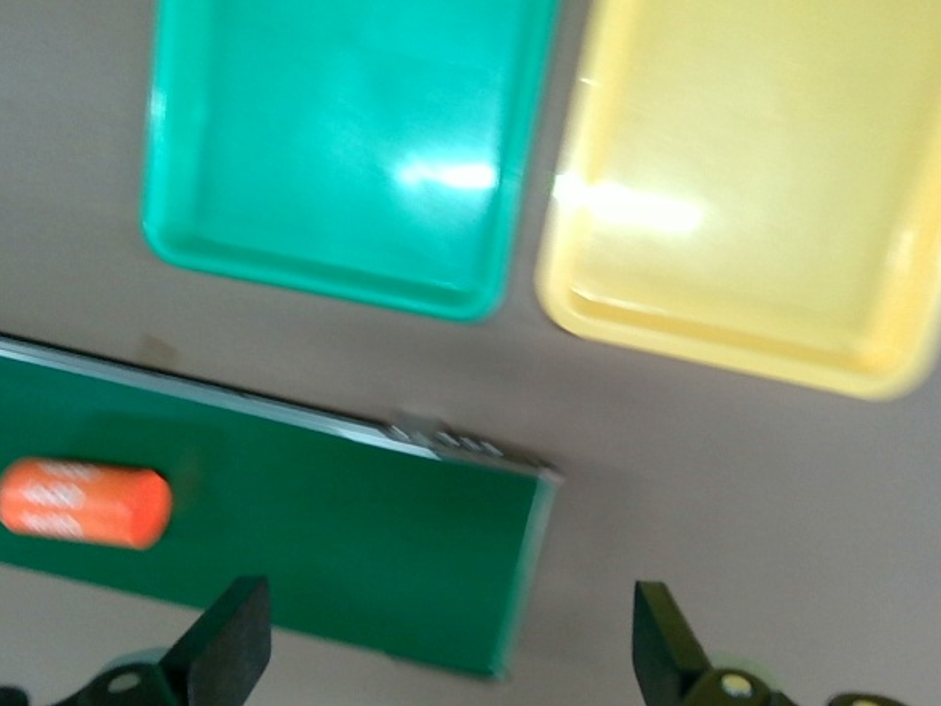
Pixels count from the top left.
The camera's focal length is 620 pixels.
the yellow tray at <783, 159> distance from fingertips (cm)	38.2
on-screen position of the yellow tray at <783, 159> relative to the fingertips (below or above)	above
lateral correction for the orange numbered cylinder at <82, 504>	left
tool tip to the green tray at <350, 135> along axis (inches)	11.4
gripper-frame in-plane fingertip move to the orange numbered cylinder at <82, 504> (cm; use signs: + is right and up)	(-23.4, -4.3)
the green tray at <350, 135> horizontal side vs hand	left
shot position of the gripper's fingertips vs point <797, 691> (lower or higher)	higher
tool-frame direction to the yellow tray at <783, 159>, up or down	up
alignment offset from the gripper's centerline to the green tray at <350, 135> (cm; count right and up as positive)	(-8.9, 19.0)
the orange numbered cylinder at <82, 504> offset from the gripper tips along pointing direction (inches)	7.9
